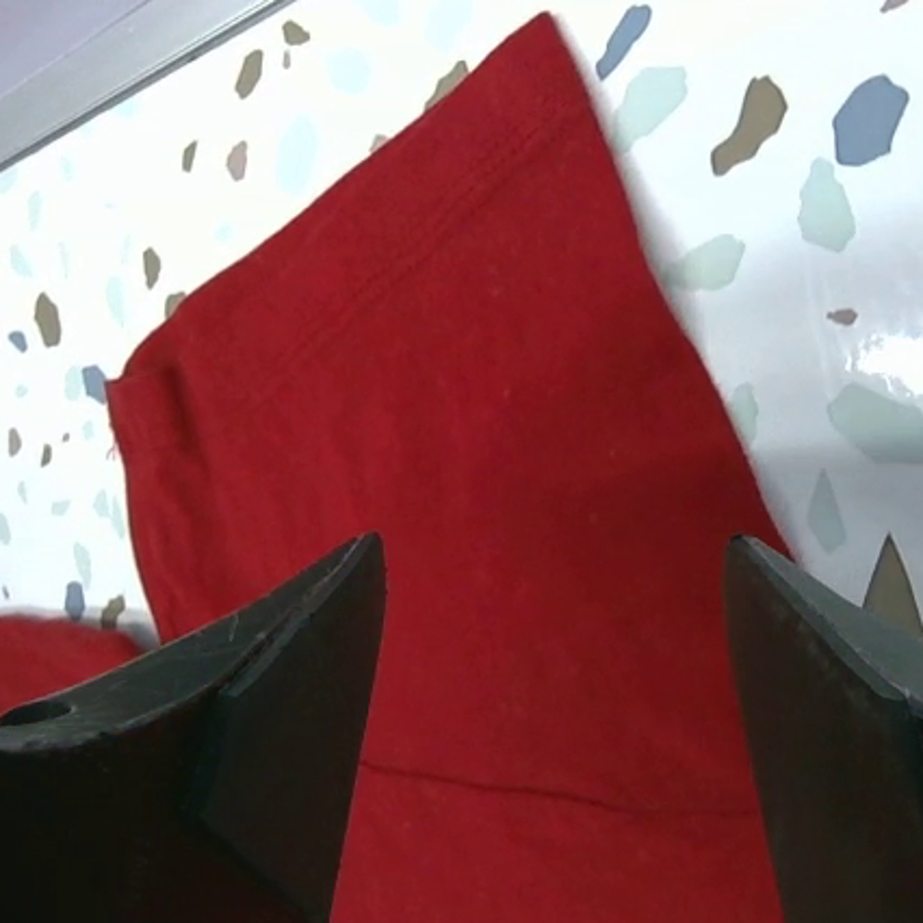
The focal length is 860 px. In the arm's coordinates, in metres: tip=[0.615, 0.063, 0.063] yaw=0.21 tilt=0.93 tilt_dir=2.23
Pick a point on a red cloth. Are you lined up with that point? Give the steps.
Red cloth: pixel (451, 367)
Spot straight below the gripper: (646, 528)
Gap right in the image: about -0.050 m
Gap up in the image: about 0.035 m
Image right, in the arm's axes = (cos(yaw), sin(yaw)) = (cos(0.21), sin(0.21)) = (0.978, 0.208)
Image up, in the arm's axes = (-sin(yaw), cos(yaw)) = (-0.208, 0.978)
Move = gap right * image right + gap up * image up = -0.050 * (0.978, 0.208) + 0.035 * (-0.208, 0.978) = (-0.056, 0.024) m
New position = tip + move = (0.615, 0.063) + (-0.056, 0.024) = (0.559, 0.087) m
Length of the move = sqrt((-0.056)^2 + 0.024^2) = 0.061 m
Lined up (within 0.02 m)? 0.061 >= 0.02, so no
